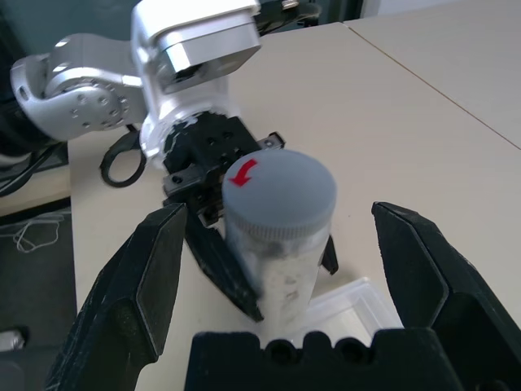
[INFO] the cap_width: 50 millimetres
